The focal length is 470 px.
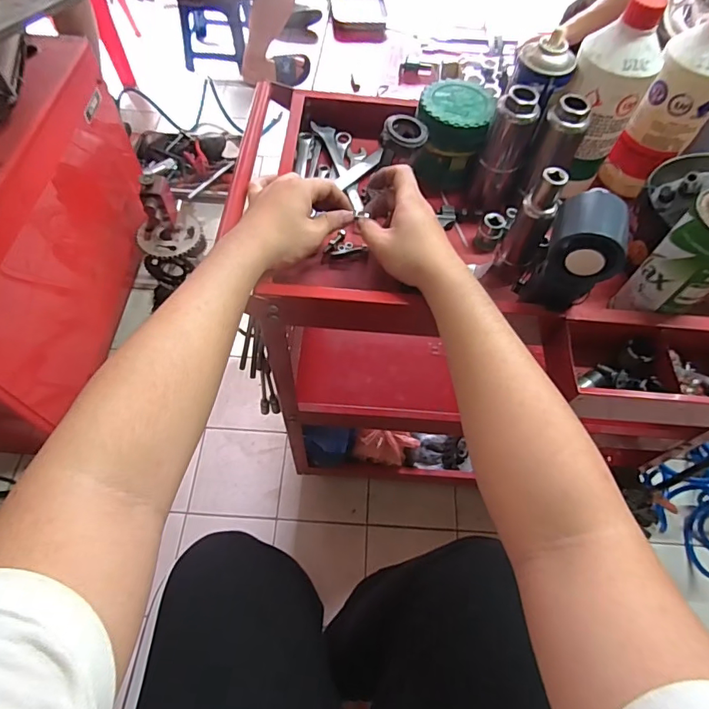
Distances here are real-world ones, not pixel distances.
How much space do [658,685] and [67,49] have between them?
141.0cm

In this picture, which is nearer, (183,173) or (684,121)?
(684,121)

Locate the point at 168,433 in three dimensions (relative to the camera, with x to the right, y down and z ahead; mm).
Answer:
(-124, 53, 313)

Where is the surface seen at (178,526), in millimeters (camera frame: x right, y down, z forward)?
(-387, 378, 1034)

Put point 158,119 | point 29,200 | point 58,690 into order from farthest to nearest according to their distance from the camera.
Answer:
point 158,119, point 29,200, point 58,690

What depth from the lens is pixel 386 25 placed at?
1890mm

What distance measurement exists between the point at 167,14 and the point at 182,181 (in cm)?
122.2

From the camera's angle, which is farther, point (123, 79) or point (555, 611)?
point (123, 79)

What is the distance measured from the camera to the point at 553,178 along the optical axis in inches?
18.60

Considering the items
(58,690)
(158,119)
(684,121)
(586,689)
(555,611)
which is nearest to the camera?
(58,690)

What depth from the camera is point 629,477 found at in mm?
797

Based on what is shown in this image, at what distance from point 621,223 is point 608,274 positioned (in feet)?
0.146

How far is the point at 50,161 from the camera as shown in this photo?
3.176 feet

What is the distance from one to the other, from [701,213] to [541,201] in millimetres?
136

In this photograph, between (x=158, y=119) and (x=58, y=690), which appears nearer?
(x=58, y=690)

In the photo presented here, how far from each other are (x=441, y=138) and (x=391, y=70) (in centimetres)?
132.4

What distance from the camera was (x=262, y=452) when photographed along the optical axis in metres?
1.131

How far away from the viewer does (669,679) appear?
0.733 feet

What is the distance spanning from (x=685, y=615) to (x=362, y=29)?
2.171 m

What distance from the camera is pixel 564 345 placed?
1.567 ft

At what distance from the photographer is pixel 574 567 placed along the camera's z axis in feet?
0.945

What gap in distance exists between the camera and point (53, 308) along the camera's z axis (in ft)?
4.535

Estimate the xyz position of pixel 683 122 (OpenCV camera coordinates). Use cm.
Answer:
(38.6, -27.2, 55.3)
